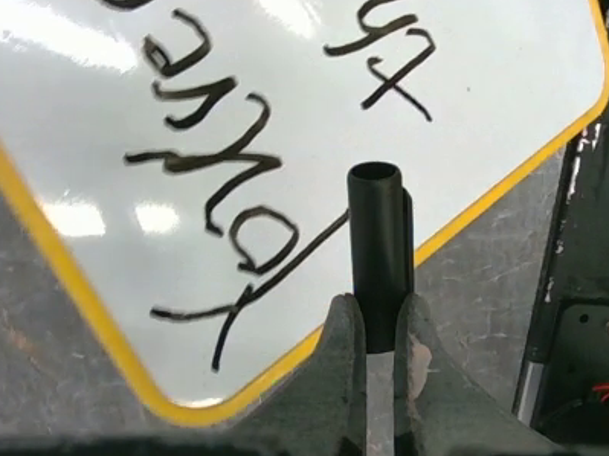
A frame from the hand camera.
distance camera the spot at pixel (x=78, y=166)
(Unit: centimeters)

19.7 cm

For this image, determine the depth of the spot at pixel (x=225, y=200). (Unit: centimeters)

22.0 cm

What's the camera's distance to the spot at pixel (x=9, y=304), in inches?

17.5 in

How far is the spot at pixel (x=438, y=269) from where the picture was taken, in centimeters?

41.2 cm

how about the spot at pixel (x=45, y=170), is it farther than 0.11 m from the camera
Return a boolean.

true

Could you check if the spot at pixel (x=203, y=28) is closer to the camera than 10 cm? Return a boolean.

false

